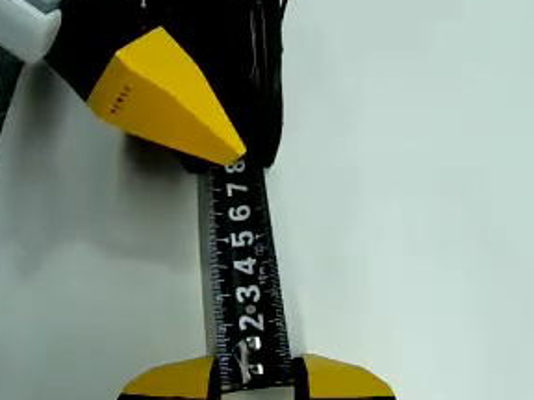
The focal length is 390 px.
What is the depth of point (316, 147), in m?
0.17
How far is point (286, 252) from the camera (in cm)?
14.8
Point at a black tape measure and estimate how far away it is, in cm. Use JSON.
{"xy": [251, 349], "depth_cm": 10.6}
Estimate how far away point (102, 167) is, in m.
0.17
